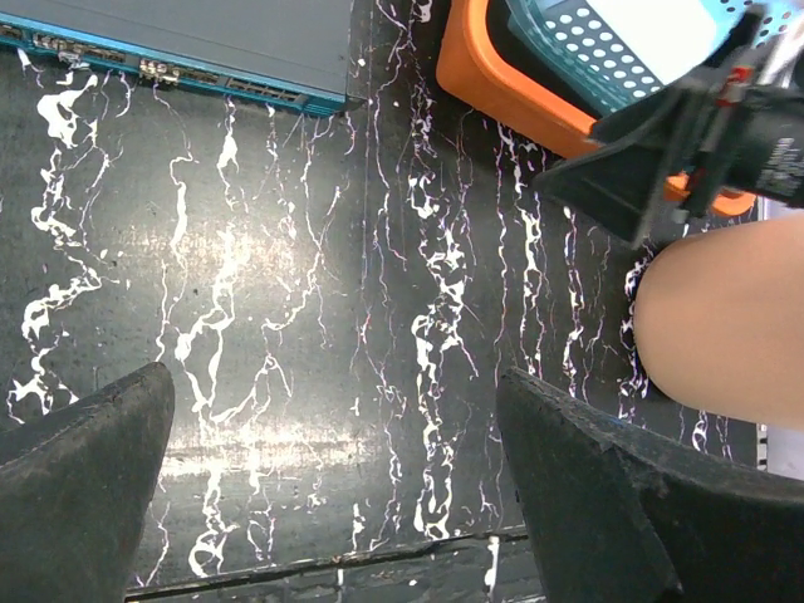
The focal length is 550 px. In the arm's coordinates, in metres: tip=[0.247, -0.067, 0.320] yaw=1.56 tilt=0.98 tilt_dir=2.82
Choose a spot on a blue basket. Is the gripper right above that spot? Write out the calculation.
Blue basket: pixel (619, 47)
Spot straight below the gripper: (176, 339)
Gap right in the image ≈ 0.307 m
Gap up in the image ≈ 0.229 m
Image right, in the arm's axes = (cos(yaw), sin(yaw)) = (cos(1.56), sin(1.56)) = (0.011, 1.000)
Image up, in the arm's axes = (-sin(yaw), cos(yaw)) = (-1.000, 0.011)
Move = gap right × image right + gap up × image up = 0.307 × (0.011, 1.000) + 0.229 × (-1.000, 0.011) = (-0.226, 0.310) m
Target = tip + move = (0.247, -0.067) + (-0.226, 0.310) = (0.021, 0.243) m
Distance to move = √((-0.226)² + 0.310²) = 0.384 m
Lined up (within 0.02 m)? 0.384 ≥ 0.02, so no
